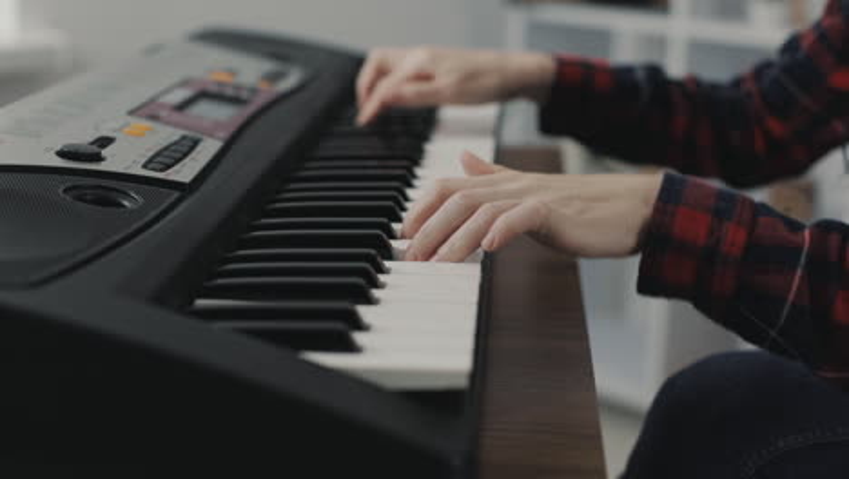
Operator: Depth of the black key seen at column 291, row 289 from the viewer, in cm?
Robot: Approx. 87.2 cm
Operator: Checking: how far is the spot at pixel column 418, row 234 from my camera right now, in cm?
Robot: Approx. 95.3 cm
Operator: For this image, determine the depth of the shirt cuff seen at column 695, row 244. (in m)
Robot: Approx. 1.023 m
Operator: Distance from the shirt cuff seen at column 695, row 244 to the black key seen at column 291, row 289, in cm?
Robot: Approx. 28.3 cm
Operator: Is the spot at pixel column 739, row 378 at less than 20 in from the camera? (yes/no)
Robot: No
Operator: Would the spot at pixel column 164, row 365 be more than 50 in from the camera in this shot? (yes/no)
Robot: No
